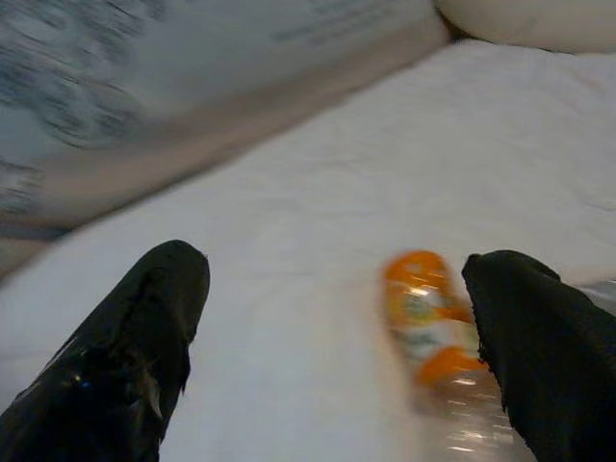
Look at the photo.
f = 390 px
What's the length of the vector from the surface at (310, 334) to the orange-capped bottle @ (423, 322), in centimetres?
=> approximately 8.7 cm
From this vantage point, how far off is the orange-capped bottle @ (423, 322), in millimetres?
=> approximately 257 mm
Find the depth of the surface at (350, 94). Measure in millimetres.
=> approximately 697 mm
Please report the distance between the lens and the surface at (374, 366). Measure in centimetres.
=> approximately 27.3 cm
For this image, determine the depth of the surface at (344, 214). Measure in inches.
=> approximately 16.5 in
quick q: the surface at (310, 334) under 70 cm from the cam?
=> yes
